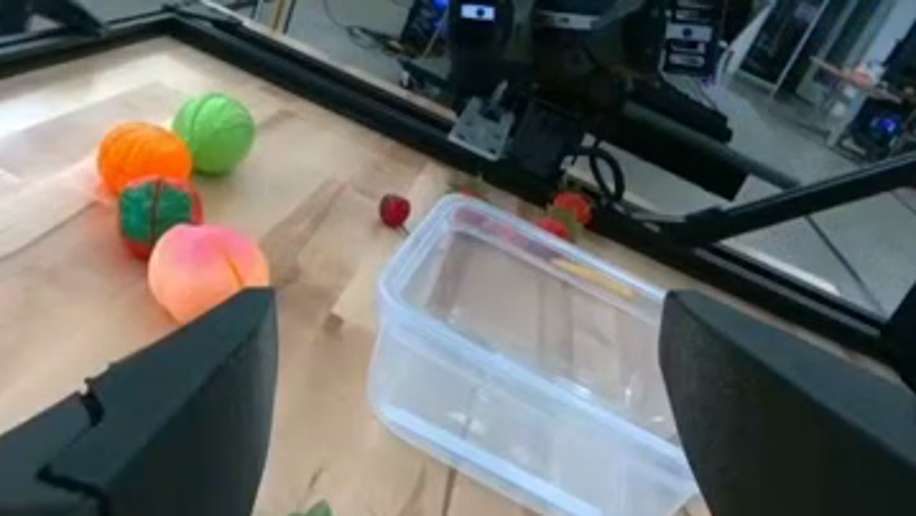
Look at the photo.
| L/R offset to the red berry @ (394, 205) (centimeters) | left 1.3 |
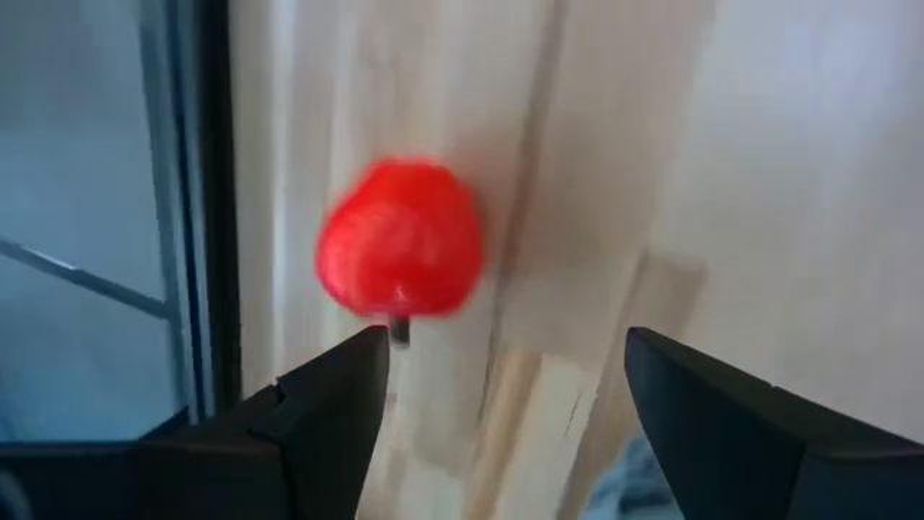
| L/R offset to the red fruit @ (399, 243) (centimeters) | left 3.2 |
